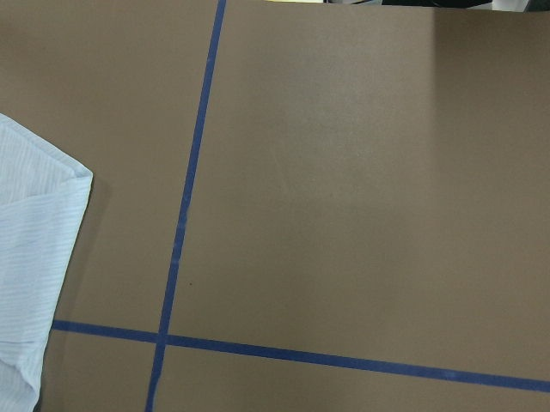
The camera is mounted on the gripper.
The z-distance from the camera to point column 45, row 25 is 50.1 centimetres.
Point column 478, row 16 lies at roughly 45.5 centimetres from the camera.
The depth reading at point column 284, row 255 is 41.0 centimetres.
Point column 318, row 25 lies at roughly 47.0 centimetres from the camera.
